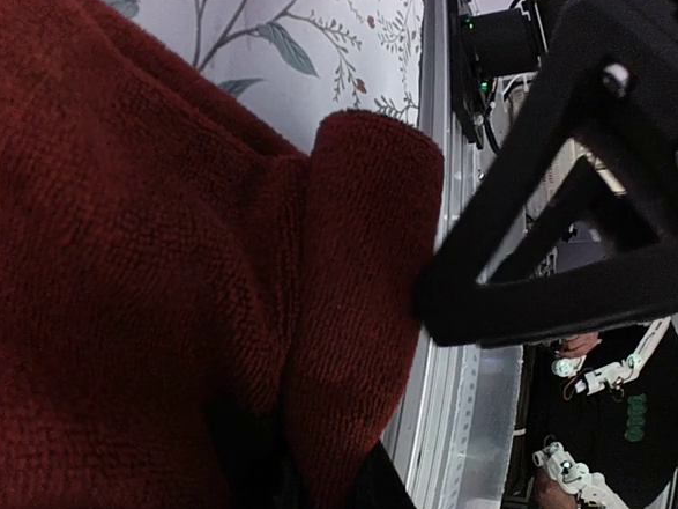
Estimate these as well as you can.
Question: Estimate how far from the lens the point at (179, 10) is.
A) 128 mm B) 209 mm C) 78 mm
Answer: C) 78 mm

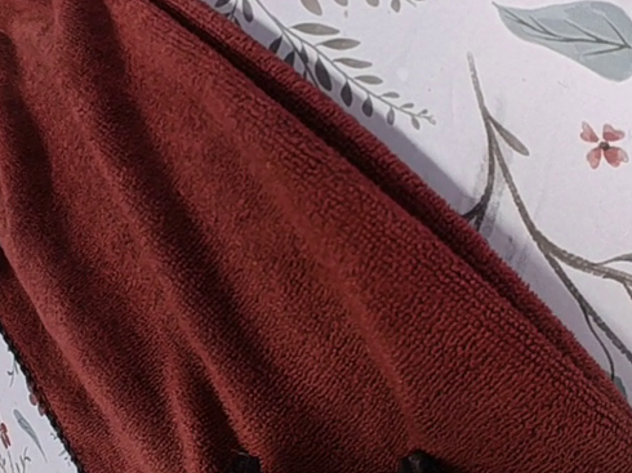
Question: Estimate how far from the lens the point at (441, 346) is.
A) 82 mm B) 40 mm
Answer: A) 82 mm

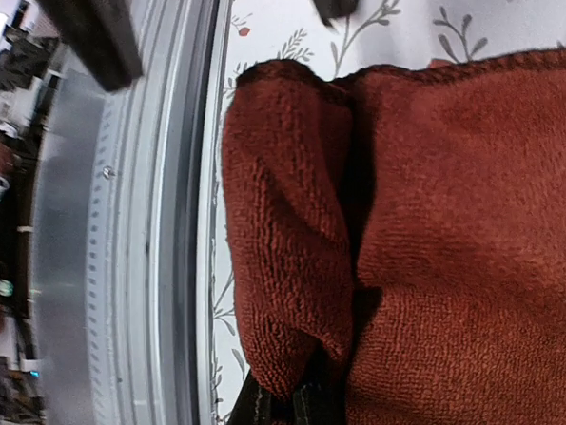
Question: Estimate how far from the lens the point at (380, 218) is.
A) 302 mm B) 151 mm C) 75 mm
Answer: C) 75 mm

